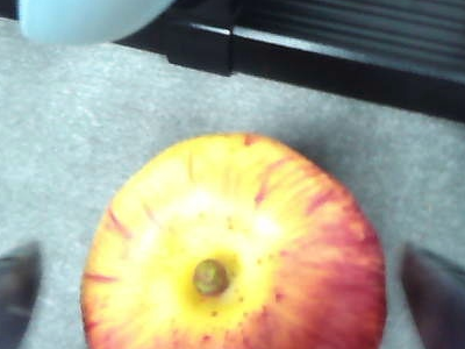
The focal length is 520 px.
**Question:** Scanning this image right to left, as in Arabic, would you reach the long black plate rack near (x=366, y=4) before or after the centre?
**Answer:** before

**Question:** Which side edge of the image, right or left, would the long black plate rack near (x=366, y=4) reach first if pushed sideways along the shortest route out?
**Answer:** right

